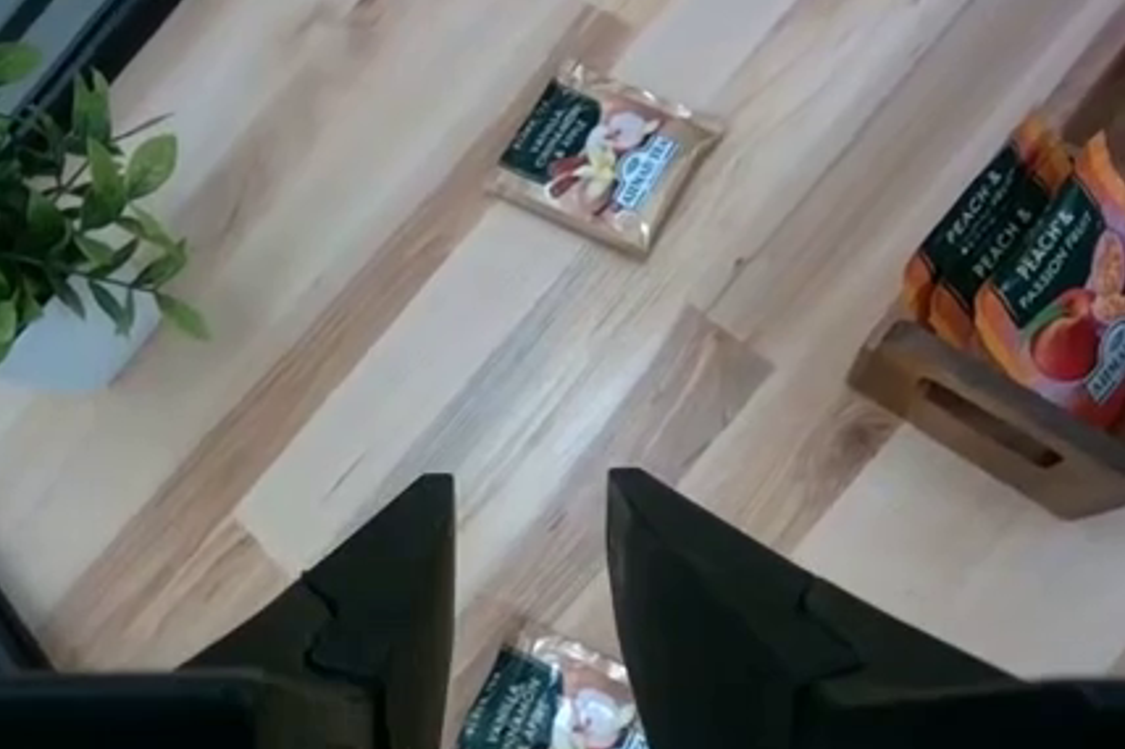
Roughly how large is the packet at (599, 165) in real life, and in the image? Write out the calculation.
Actual size ≈ 6.4 cm
Opposite edges: (573, 226), (633, 88)
Size in the image = sqrt((633 - 573)^2 + (226 - 88)^2) = 150 px
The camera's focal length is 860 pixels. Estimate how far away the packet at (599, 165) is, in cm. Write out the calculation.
Distance from the camera = focal length * actual size / size in the image = 860 * 6.4 / 150 = 36.7 cm
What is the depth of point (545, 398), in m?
0.329
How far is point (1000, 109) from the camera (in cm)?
30.2
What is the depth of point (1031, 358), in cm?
23.4
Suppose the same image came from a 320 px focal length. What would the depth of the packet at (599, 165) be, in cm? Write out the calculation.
Distance from the camera = focal length * actual size / size in the image = 320 * 6.4 / 150 = 13.7 cm
